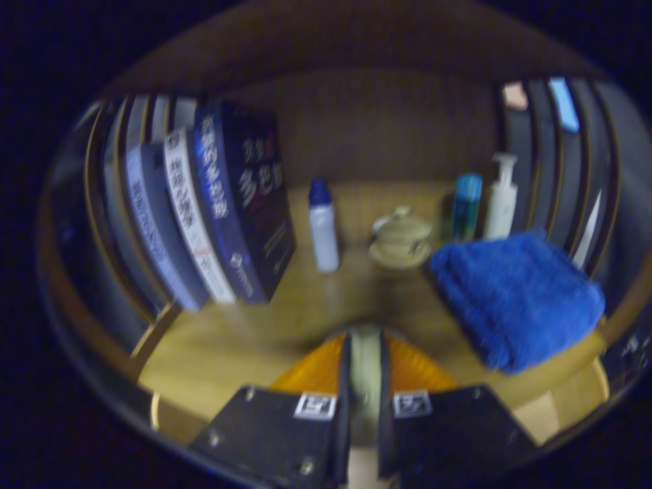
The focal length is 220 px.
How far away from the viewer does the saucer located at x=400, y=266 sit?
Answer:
Around 28.8 cm.
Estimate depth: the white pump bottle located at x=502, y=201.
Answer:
It's 25.6 cm away.
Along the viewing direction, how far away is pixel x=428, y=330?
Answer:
The depth is 19.1 cm.
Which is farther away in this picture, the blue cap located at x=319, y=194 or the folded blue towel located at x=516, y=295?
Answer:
The blue cap, by depth.
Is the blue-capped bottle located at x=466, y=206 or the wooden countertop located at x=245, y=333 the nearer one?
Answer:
The closer one is the wooden countertop.
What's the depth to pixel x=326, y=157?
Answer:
Pixel x=326, y=157 sits about 33.4 cm away.
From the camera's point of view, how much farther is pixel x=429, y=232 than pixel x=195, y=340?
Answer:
The gap is 5.8 cm.
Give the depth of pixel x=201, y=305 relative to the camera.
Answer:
Estimated at 26.9 cm.
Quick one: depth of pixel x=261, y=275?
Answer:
26.4 cm, roughly.
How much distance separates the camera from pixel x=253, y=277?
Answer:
I'd estimate 25.1 cm.
